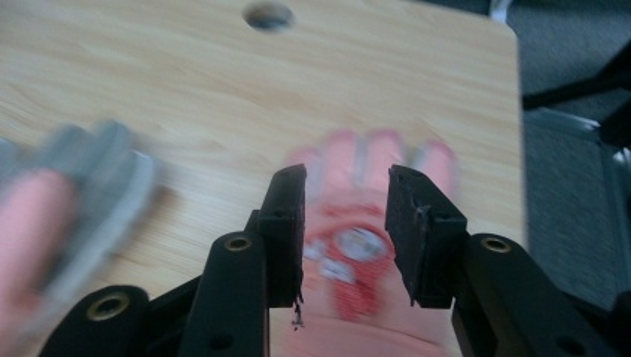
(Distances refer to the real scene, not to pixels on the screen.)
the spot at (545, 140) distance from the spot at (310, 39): 105.2 cm
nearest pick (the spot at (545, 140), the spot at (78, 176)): the spot at (78, 176)
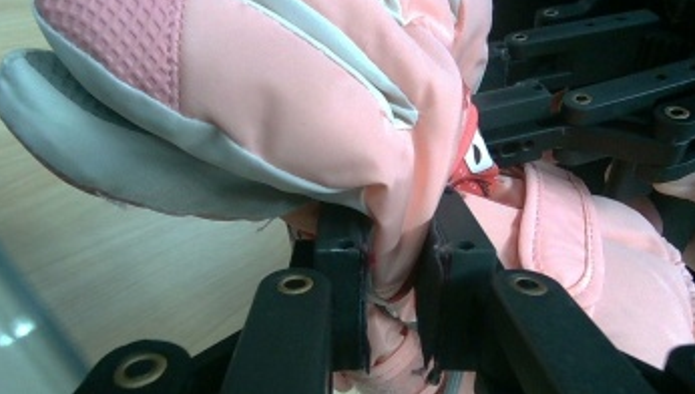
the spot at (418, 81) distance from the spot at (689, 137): 7.9 cm
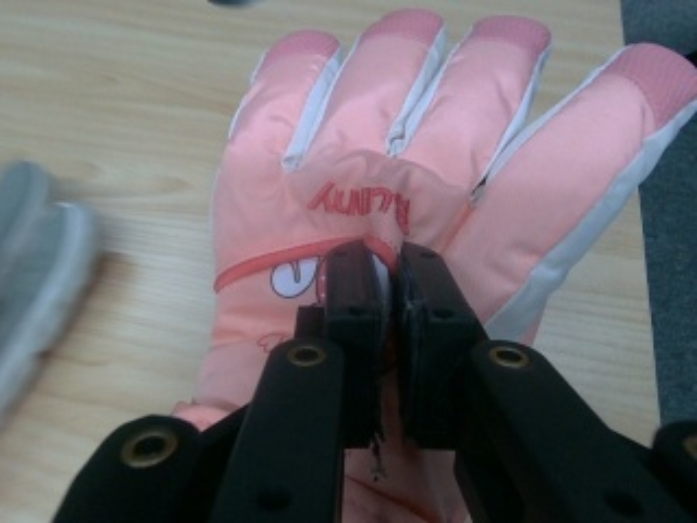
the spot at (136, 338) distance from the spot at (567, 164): 17.7 cm
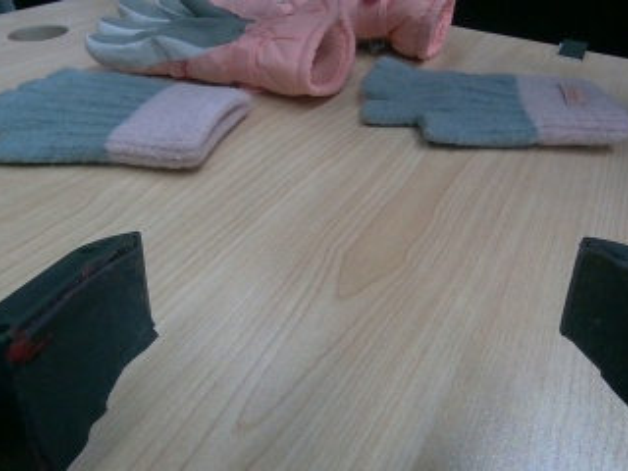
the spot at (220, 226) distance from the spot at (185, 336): 5.9 cm
